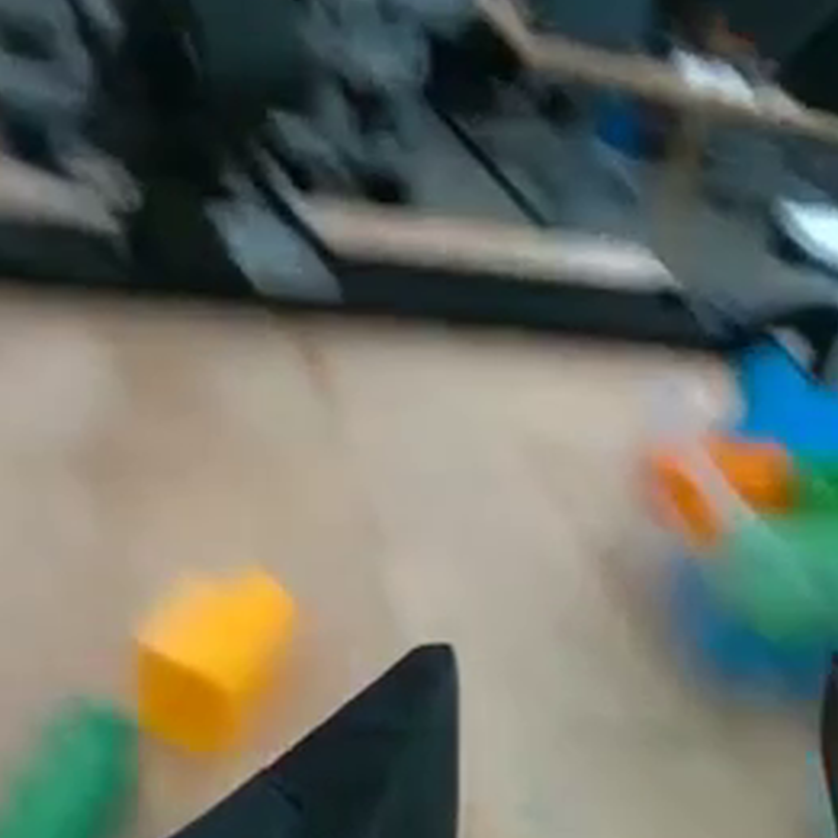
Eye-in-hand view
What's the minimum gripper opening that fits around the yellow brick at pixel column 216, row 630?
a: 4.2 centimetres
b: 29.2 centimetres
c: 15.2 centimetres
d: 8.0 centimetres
a

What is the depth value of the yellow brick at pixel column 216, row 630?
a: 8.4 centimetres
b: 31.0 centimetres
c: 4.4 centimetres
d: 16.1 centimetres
b

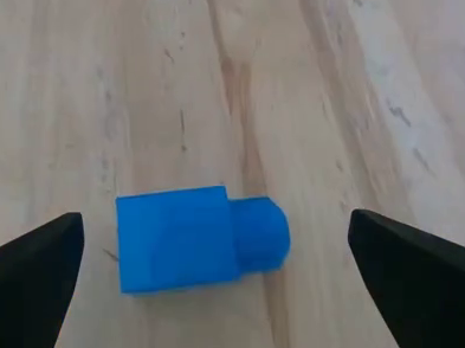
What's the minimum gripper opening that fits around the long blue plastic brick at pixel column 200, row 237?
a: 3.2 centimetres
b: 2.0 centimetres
a

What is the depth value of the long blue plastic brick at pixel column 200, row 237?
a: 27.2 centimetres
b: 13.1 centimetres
b

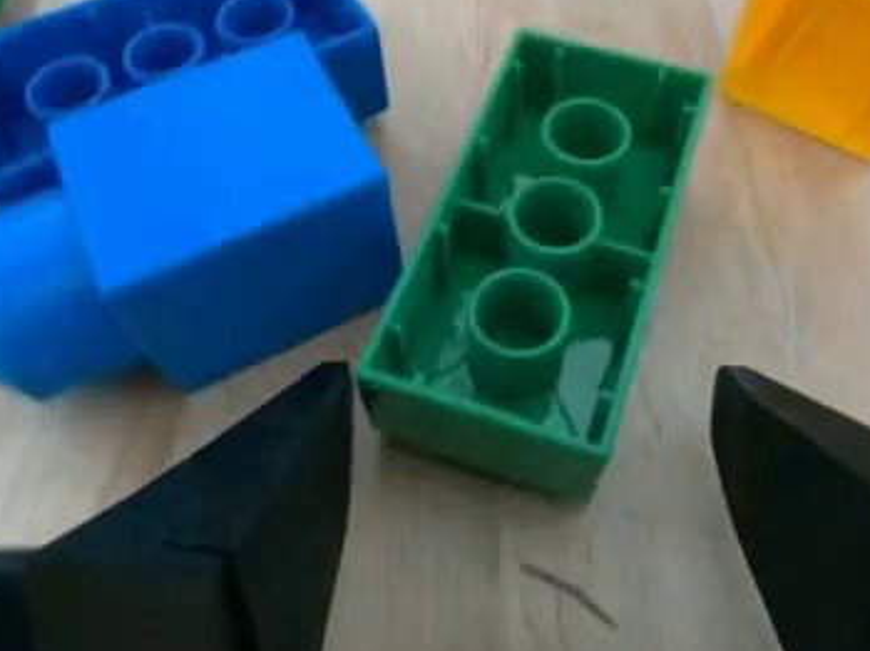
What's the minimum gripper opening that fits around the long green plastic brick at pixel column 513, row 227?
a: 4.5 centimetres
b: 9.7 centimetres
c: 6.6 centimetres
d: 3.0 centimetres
d

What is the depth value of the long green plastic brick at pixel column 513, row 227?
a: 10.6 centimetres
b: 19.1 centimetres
a

